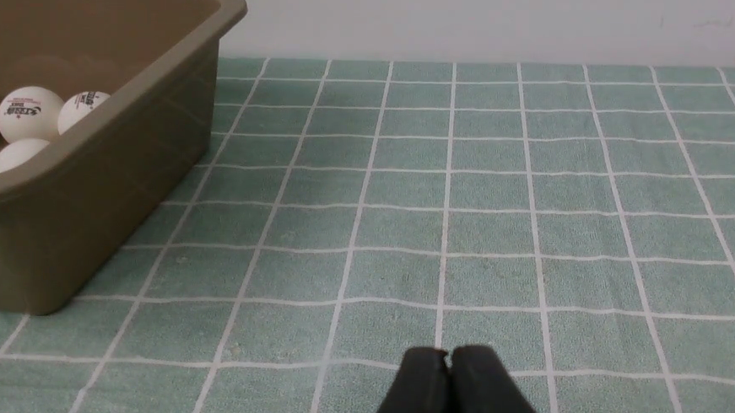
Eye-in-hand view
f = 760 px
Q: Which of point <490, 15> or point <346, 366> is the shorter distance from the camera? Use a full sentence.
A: Checking point <490, 15> against point <346, 366>, the one with less depth is point <346, 366>.
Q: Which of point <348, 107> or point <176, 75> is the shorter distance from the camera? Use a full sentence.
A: Checking point <348, 107> against point <176, 75>, the one with less depth is point <176, 75>.
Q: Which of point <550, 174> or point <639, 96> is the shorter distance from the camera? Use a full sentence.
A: Checking point <550, 174> against point <639, 96>, the one with less depth is point <550, 174>.
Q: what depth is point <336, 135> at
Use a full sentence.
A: Point <336, 135> is at a depth of 504 millimetres.
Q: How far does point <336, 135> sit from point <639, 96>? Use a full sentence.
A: Point <639, 96> and point <336, 135> sit about 216 millimetres from each other.
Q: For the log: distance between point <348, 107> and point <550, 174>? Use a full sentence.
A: As the crow flies, point <348, 107> to point <550, 174> is 156 millimetres.
